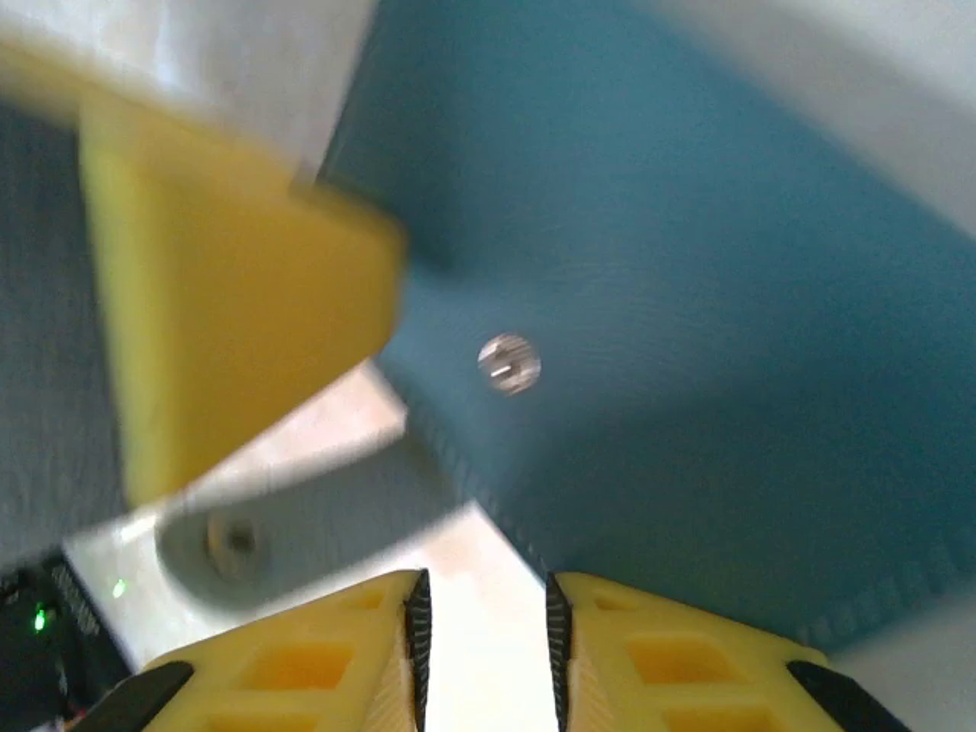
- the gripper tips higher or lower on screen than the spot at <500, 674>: higher
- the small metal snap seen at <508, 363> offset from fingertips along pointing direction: 0.014 metres
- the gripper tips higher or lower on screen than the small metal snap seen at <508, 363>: lower
